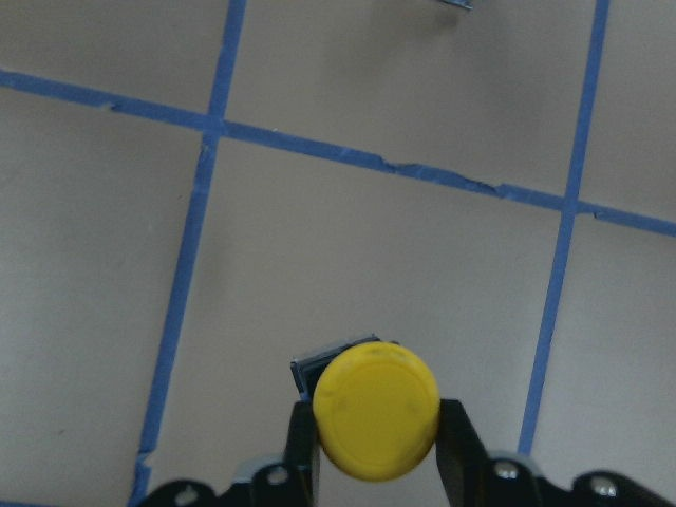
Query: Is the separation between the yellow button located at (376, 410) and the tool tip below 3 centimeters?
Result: yes
